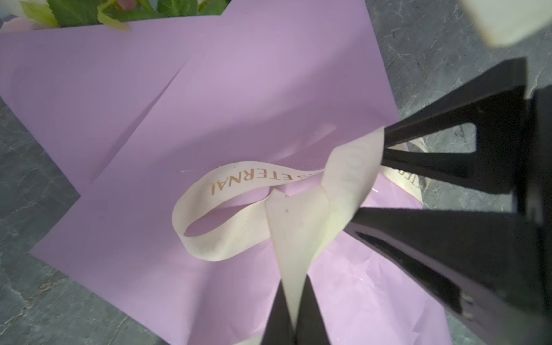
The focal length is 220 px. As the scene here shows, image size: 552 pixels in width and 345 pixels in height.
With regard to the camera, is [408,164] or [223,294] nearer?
[408,164]

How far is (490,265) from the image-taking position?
0.052 metres

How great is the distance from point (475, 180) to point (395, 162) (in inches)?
1.57

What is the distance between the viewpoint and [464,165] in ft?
0.379

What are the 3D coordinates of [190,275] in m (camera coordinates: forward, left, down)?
(0.144, 0.052, 0.060)

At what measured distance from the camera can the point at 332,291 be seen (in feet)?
0.530

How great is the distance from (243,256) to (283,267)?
75 millimetres

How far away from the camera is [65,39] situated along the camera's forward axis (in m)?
0.142

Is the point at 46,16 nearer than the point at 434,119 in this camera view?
No

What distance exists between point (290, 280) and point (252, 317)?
0.093 metres

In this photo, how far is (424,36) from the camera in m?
0.206

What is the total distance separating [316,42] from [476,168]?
0.124 meters

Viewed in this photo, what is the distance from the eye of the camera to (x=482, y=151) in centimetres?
9.9

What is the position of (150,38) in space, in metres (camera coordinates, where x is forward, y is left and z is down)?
(0.142, 0.078, -0.079)

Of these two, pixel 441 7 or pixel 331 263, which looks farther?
pixel 441 7

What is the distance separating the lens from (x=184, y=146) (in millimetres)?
143

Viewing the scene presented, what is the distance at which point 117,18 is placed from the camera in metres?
0.139

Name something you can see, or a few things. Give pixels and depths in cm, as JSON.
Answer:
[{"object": "bouquet", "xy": [175, 0], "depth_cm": 13.6}]
